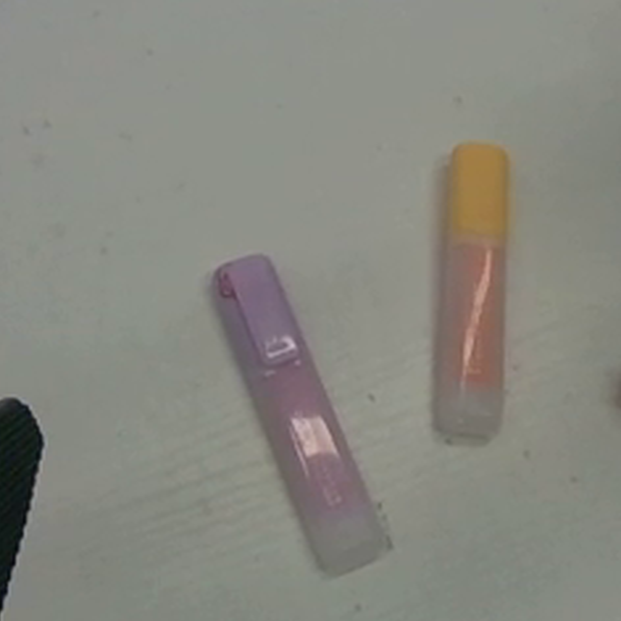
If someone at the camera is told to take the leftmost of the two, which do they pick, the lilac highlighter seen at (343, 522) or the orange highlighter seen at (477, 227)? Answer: the lilac highlighter
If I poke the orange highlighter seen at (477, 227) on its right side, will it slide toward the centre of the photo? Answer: yes
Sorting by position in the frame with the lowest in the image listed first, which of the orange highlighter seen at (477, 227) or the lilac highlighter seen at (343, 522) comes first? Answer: the lilac highlighter
